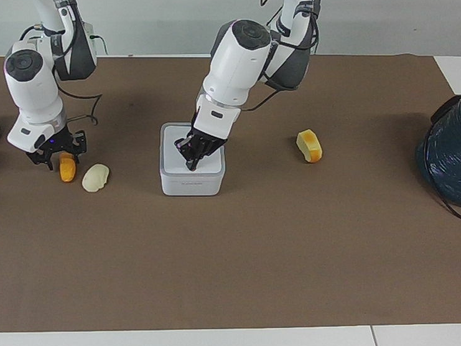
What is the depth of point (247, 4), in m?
1.852
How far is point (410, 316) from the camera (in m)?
0.805
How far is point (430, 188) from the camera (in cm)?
97.7
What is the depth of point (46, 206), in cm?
92.8
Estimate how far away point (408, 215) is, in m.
0.940
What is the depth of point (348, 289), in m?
0.832
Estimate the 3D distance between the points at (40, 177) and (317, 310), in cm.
71.7
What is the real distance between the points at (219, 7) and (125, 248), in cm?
135.0
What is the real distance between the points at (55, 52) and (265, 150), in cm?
59.3
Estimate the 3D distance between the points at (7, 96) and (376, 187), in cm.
105.5
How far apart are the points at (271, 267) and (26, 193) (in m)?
0.612
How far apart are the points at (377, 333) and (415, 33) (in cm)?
178.0
